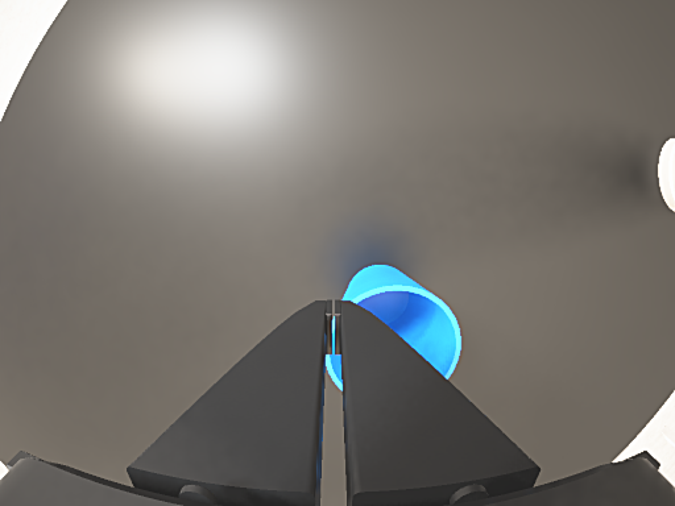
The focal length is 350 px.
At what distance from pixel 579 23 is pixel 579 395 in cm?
41.9

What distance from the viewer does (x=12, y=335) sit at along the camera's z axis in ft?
1.11

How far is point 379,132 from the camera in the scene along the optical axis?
278mm

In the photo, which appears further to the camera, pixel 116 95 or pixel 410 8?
pixel 116 95

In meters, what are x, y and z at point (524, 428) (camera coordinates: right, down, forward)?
(0.217, 0.205, 0.328)

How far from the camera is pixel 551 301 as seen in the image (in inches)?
11.77

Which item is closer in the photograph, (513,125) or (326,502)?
(513,125)

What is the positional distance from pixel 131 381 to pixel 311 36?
1.340 feet

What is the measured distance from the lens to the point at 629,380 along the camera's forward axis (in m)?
0.31

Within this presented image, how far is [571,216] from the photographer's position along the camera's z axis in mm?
283

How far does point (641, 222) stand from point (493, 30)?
25.8 centimetres

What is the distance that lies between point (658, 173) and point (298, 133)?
15.70 inches

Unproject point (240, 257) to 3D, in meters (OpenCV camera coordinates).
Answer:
(-0.086, 0.004, 0.302)

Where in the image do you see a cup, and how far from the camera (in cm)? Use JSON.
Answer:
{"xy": [404, 316], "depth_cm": 29.5}

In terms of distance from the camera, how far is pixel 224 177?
289 millimetres

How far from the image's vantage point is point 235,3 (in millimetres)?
258

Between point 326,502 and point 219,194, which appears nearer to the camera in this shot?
point 219,194

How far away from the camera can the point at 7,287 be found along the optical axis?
0.32 m
